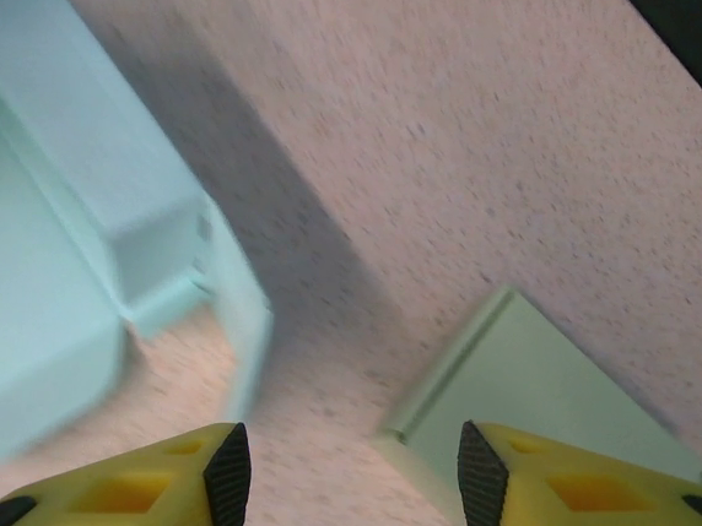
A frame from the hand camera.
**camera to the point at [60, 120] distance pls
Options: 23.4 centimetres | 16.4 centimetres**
16.4 centimetres

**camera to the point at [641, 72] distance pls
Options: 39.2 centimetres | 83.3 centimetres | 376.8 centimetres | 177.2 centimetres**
39.2 centimetres

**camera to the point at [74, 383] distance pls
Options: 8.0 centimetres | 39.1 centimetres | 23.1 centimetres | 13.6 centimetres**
23.1 centimetres

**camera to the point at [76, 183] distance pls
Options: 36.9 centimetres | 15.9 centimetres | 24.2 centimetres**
15.9 centimetres

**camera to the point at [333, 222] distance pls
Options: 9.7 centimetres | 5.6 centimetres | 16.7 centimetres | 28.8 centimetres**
28.8 centimetres

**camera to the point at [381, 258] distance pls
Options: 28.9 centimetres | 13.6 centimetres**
28.9 centimetres

